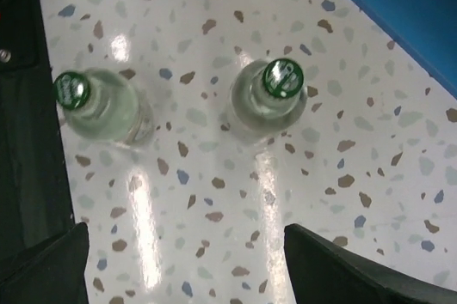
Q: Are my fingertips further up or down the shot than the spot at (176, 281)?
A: up
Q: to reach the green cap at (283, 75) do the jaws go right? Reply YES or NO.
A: YES
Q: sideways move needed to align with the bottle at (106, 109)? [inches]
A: 2.4 inches left
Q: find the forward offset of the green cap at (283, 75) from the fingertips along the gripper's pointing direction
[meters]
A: ~0.116 meters
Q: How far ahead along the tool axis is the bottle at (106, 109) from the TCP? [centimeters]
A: ~13.2 centimeters
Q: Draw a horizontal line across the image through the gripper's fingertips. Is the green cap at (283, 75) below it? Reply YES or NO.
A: NO
